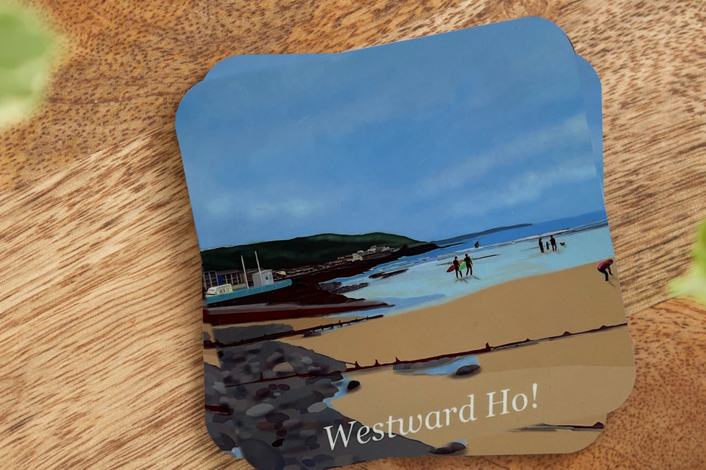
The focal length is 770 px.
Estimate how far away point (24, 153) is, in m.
0.177
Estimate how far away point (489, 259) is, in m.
0.178
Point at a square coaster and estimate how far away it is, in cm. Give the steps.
Position in the image: (405, 249)
Opposite edges: (395, 45), (414, 453)
Size in pixels = √((414 - 395)² + (453 - 45)²) = 408 px
Real size ≈ 9.5 cm
Distance = focal length · real size / size in pixels = 770 · 9.5 / 408 = 17.9 cm
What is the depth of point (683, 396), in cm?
18.2
